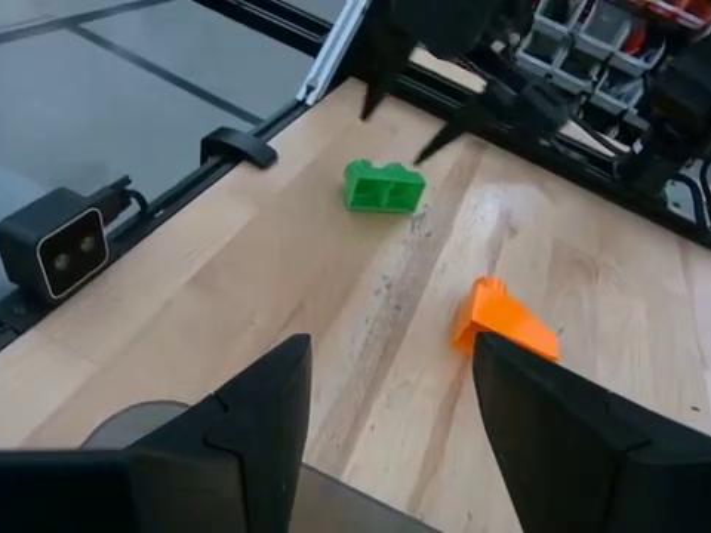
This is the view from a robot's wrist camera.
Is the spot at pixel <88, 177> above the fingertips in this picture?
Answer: yes
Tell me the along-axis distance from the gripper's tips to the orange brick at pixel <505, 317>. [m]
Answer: 0.196m
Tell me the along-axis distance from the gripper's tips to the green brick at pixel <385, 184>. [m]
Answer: 0.304m
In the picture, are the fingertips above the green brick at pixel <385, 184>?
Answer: no
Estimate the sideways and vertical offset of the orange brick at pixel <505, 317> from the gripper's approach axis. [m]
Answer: right by 0.097m; down by 0.088m
